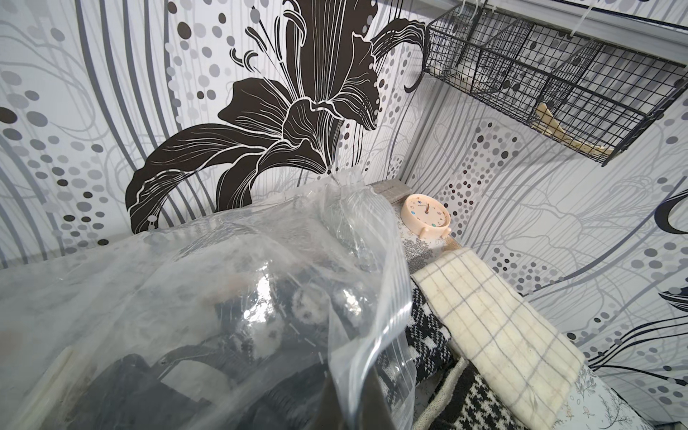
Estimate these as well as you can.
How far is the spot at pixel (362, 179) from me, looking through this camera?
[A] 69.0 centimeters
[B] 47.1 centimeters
A
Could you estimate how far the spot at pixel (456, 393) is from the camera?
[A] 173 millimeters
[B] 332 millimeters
B
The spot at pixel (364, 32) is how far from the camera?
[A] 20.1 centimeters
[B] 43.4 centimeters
B
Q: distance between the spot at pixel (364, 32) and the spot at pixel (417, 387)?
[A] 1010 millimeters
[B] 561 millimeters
B
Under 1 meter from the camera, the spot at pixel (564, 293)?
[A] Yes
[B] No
A
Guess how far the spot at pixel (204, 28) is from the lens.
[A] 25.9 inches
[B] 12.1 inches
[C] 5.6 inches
B
